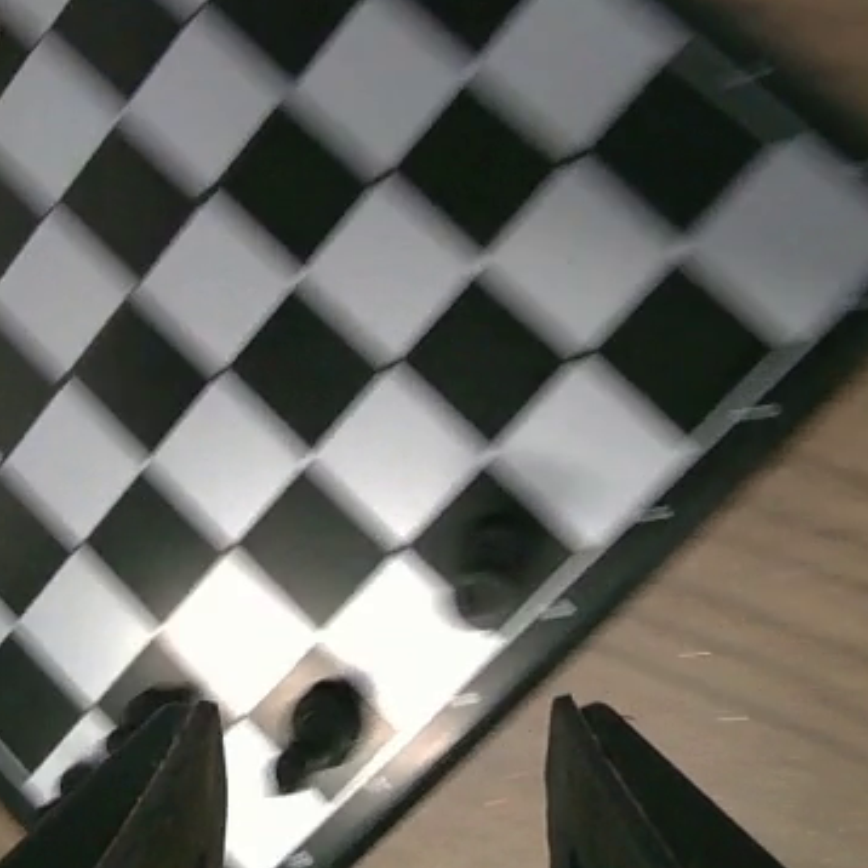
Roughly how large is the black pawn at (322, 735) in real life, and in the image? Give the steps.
Physical size ≈ 2.8 cm
Endpoints: (307, 784), (341, 680)
Size in pixels = sqrt((341 - 307)^2 + (784 - 680)^2) = 109 px
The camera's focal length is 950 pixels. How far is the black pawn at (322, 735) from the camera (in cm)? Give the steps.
Depth = focal length * physical size / size in pixels = 950 * 2.8 / 109 = 24.4 cm
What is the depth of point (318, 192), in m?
0.229
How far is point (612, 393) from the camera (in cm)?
21.4
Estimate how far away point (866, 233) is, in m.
0.197
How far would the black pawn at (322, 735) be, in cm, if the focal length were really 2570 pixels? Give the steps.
Depth = focal length * physical size / size in pixels = 2570 * 2.8 / 109 = 66.0 cm
